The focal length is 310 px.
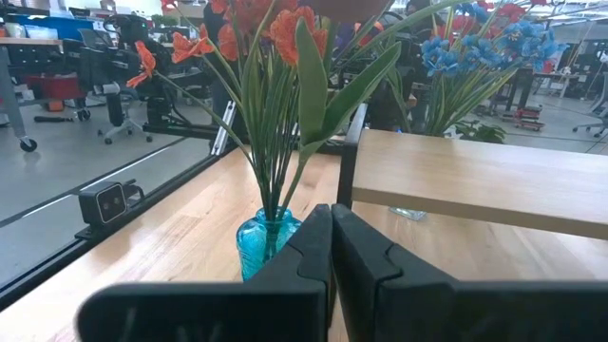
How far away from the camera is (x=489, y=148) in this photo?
350mm

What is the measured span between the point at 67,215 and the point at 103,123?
2.262 meters

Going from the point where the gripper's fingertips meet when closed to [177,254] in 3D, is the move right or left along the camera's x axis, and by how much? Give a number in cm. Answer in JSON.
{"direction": "left", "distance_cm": 16.1}

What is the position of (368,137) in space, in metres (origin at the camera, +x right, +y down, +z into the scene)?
(0.075, -0.036, 0.357)

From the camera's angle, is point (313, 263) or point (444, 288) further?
point (313, 263)

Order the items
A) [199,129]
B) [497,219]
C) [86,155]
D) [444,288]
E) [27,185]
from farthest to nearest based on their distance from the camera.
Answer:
[86,155]
[27,185]
[199,129]
[497,219]
[444,288]

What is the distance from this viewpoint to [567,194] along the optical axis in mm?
238

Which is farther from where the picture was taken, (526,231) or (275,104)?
(526,231)

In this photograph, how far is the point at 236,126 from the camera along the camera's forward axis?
76.8 centimetres

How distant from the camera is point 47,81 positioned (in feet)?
10.856

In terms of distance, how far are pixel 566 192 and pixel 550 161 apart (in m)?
0.094

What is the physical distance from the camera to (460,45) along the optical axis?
36.4 centimetres

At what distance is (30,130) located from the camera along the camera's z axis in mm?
3394

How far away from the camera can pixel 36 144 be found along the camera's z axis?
2.975 m

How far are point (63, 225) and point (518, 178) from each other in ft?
7.293

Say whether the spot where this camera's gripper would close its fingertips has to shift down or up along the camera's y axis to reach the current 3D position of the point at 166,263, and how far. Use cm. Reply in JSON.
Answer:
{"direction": "down", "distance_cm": 9.0}

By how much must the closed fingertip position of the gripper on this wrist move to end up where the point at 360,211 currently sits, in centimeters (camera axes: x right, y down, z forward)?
(8.2, 5.0, 38.8)

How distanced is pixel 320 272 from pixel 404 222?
0.443m

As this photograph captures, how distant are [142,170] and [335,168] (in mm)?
2382

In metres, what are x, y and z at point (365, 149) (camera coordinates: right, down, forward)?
(0.063, -0.019, 0.314)

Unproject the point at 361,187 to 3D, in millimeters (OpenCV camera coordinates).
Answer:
(44, 14, 231)

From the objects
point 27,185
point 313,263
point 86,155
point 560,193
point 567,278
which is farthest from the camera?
point 86,155

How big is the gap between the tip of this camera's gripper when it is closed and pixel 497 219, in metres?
0.163

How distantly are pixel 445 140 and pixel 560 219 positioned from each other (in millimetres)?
178

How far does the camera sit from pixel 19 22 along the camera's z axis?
2751 mm

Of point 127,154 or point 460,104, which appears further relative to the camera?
point 127,154

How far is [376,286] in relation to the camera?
0.063 meters
